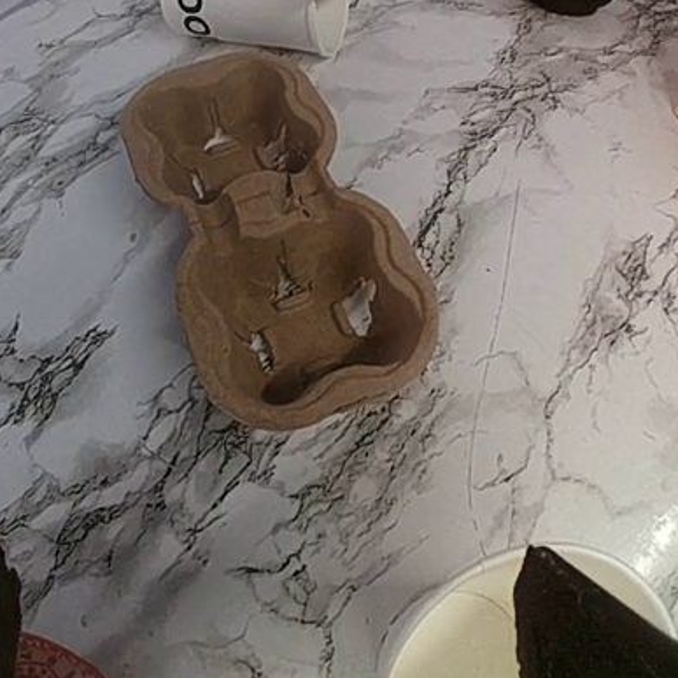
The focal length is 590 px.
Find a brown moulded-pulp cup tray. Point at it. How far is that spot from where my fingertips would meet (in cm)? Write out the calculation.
Where the fingertips would meet: pixel (265, 594), depth ≈ 9.3 cm
Brown moulded-pulp cup tray: pixel (305, 288), depth ≈ 29.5 cm
Forward = object depth - fingertip depth = 29.5 - 9.3 = 20.2 cm
Right of the fingertips ≈ 2.2 cm
Down from the fingertips ≈ -5.3 cm
Total distance = sqrt(forward^2 + right^2 + down^2) = sqrt(20.2^2 + 2.2^2 + (-5.3)^2) = 21.0 cm
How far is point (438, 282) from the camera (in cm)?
29.2
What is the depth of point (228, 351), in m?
0.241
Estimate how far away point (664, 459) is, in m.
0.235
